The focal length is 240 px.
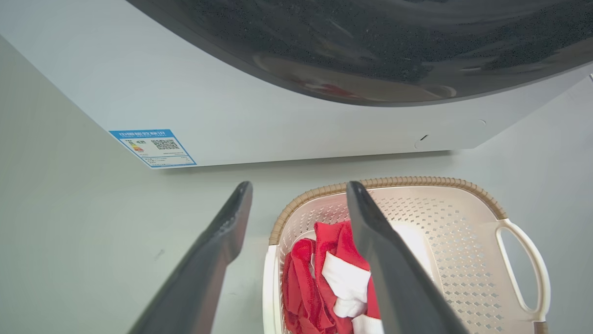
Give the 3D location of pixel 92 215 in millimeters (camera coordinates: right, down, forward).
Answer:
(-284, 67, 322)

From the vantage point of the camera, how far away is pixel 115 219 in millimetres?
327

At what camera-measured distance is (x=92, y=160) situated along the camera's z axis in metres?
0.345

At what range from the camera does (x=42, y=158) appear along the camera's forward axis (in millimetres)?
330

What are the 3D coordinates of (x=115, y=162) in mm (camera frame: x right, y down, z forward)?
(-270, -7, 352)

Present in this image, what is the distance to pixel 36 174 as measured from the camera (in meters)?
0.321

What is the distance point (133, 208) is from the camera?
33.8 cm

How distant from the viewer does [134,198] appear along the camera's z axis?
34.4 cm

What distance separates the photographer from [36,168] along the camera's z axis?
324 mm

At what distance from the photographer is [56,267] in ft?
0.952

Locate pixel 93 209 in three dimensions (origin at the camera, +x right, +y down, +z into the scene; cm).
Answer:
(-28.5, 5.9, 32.5)

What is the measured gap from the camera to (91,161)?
0.344 metres
